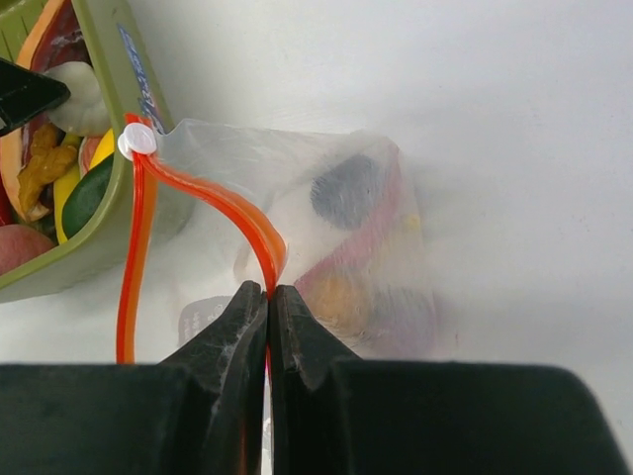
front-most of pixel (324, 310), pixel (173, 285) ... Pixel (324, 310)
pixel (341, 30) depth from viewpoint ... 43.3 cm
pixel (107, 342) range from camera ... 45.1 cm
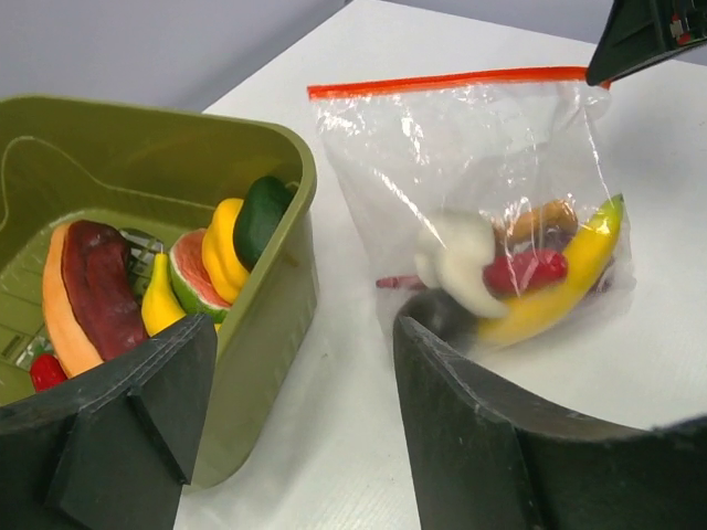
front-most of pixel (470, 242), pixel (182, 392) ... Pixel (182, 392)
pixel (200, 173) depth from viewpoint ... 44.1 cm
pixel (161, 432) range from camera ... 10.0 cm
